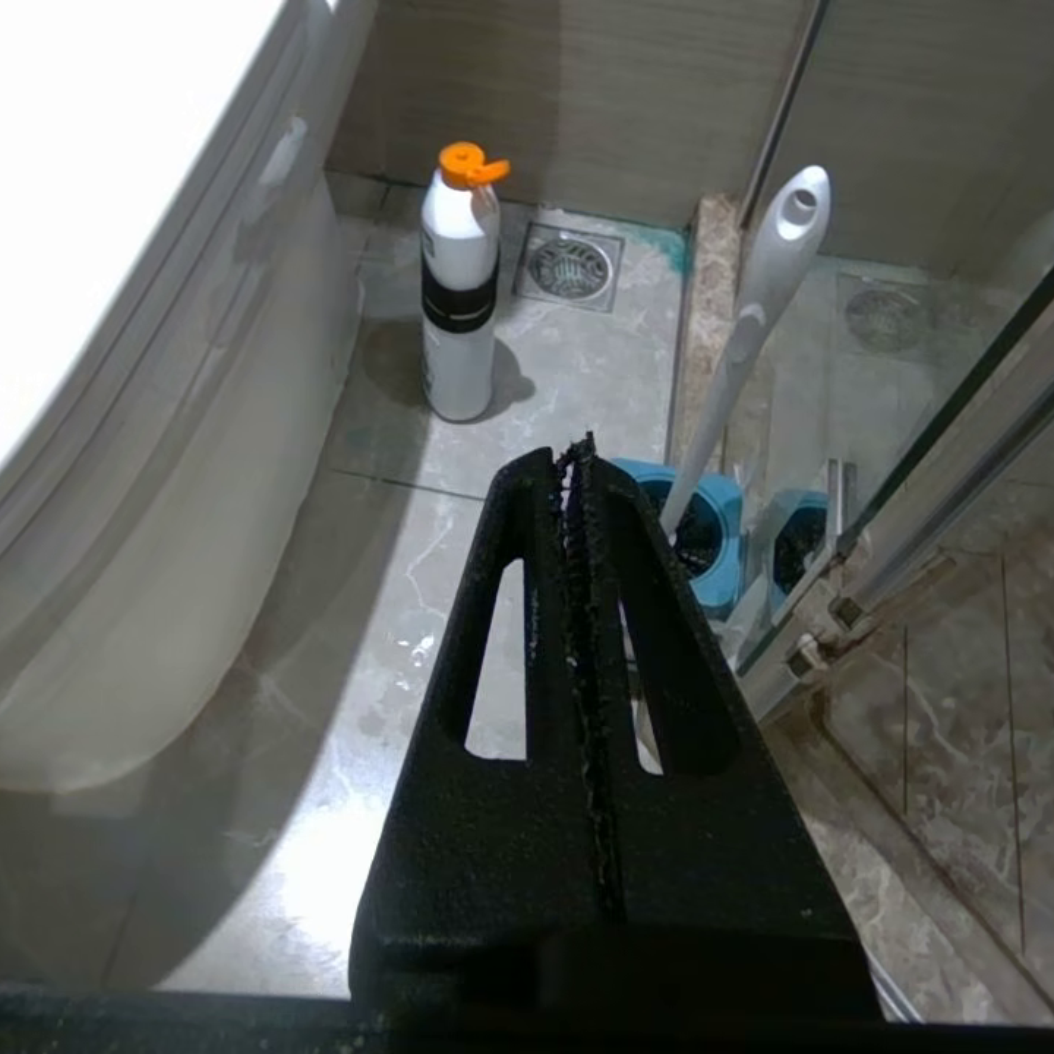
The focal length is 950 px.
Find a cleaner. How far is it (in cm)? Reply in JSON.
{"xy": [460, 217], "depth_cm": 64.7}
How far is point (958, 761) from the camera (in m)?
0.675
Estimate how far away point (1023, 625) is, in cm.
74.4
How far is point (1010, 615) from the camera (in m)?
0.743
